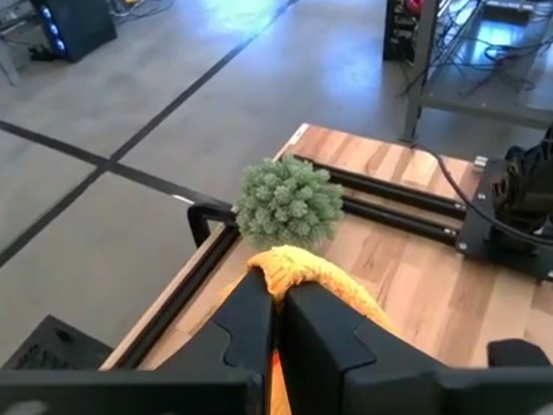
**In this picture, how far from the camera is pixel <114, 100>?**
about 2721 millimeters

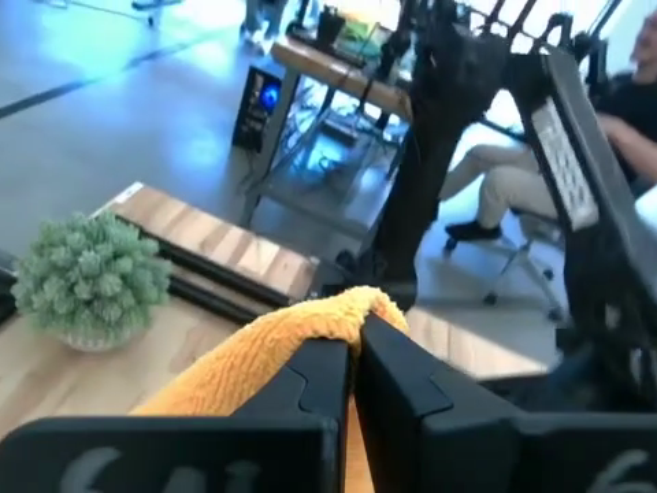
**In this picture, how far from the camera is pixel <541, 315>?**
about 2562 millimeters

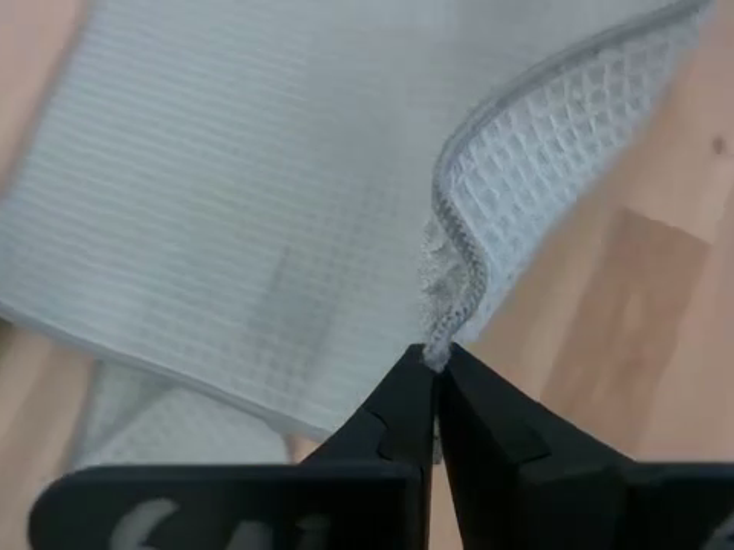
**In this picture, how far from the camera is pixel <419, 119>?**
about 250 millimeters

